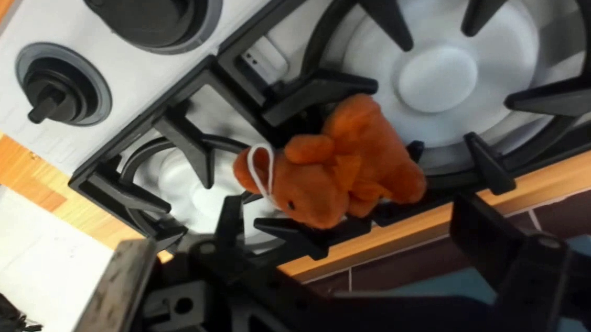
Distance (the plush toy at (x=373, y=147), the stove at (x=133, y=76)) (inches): 5
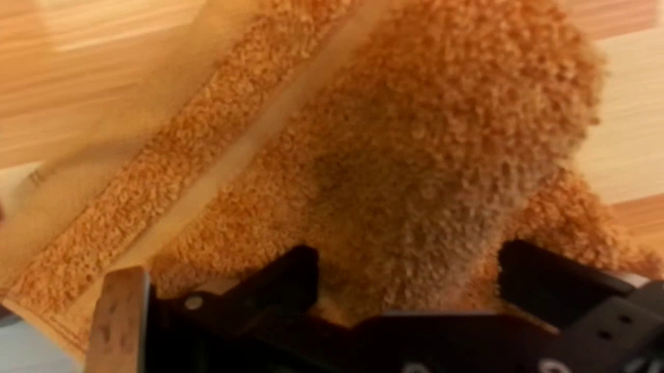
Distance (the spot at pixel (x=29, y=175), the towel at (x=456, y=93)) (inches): 6
